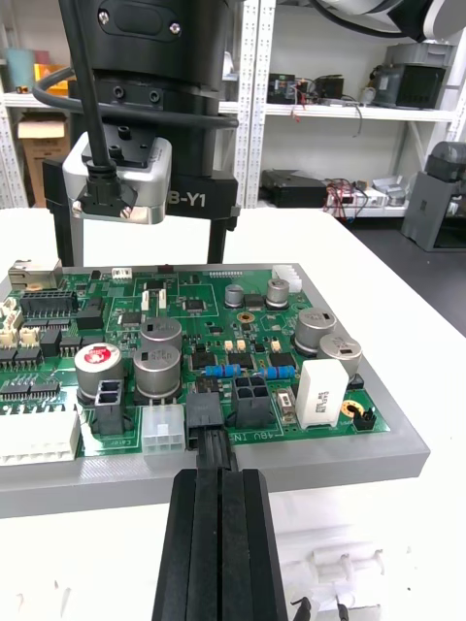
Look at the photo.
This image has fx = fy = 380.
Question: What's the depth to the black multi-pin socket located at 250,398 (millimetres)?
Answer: about 134 mm

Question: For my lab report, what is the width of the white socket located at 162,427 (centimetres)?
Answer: about 1.4 cm

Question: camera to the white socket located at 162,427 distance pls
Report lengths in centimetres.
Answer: about 12.8 cm

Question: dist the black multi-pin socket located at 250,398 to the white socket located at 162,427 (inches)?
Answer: about 1.2 in

